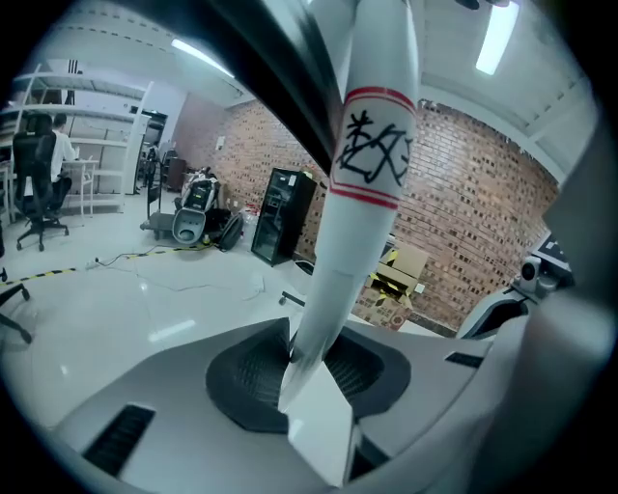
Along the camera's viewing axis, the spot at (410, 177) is 1.23 m out.
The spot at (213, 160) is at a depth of 2.64 m.
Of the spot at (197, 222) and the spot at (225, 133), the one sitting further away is the spot at (225, 133).
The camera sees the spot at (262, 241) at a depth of 1.64 m.
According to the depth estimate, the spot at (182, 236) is 1.15 m from the camera.
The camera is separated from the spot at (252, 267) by 1.44 m.
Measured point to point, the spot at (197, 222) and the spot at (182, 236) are 0.22 m apart.
